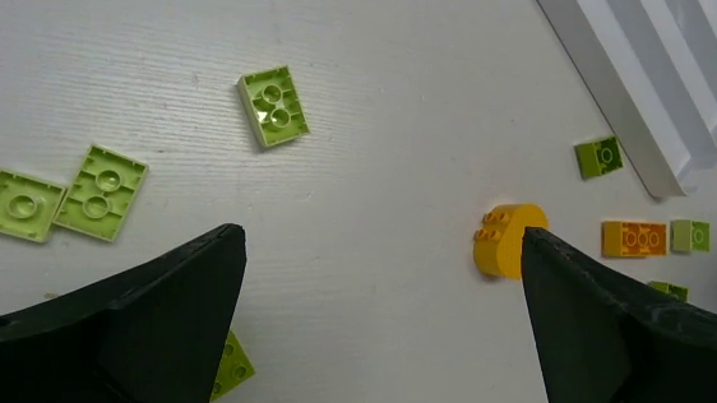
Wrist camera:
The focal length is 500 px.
Input: Which way is the lime green brick at (600,157) from the gripper, left or right?
Output: right
Input: Robot, how far forward along the gripper's pointing direction is the lime green lego at (97,202) from your fingertips? Measure in cm. Leave out the unit.
Output: 9
Input: Sideways distance, fingertips to the lime green lego at (97,202)? Measure in cm.
Output: left: 17
